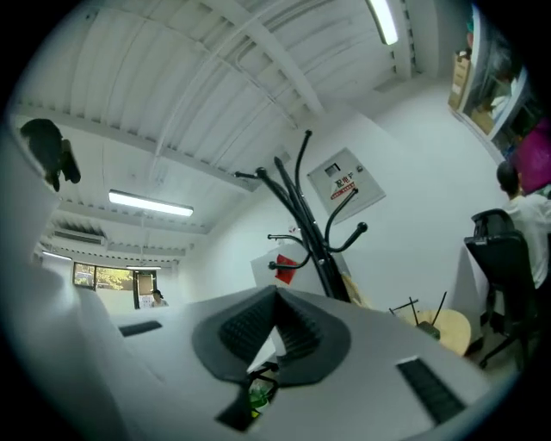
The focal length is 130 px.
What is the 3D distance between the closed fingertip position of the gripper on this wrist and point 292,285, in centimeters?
77.1

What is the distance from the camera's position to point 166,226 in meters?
2.399

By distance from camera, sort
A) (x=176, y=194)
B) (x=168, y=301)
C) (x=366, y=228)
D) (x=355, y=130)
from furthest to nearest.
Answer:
1. (x=168, y=301)
2. (x=176, y=194)
3. (x=355, y=130)
4. (x=366, y=228)

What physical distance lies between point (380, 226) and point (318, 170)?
75.9 cm

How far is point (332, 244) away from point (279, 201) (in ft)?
3.037

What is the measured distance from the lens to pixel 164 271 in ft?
13.934

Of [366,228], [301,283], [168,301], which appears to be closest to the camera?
[366,228]

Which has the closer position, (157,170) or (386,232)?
(386,232)

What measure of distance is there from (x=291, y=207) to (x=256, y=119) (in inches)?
62.58

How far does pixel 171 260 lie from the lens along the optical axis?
4.579 meters

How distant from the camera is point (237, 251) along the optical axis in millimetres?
2111

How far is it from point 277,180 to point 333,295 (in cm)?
174.7

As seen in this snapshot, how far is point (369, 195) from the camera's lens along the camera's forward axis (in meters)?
0.893

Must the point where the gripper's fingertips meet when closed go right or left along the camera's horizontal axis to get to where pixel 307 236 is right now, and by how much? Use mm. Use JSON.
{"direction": "right", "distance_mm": 96}

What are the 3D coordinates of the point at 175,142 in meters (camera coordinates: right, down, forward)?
(-1.190, -0.923, 1.216)

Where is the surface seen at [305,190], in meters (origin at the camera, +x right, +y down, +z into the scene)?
(0.311, -0.285, 1.274)

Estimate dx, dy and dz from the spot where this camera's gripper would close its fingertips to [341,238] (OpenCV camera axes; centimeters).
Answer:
(55.0, 10.0, 87.7)

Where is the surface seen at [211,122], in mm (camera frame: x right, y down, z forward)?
(-707, -1088, 1193)

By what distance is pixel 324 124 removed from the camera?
126.2 centimetres

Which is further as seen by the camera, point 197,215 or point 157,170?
point 197,215

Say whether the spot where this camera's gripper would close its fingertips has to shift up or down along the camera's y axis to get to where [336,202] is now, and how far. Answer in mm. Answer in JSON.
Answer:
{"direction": "up", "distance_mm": 194}

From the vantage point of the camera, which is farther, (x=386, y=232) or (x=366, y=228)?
(x=386, y=232)

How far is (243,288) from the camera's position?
187.3 cm

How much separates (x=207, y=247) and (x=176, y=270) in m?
3.304

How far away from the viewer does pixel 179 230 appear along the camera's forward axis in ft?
8.514

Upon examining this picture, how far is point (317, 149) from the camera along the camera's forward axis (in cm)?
126.9

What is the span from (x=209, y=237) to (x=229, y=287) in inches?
52.54
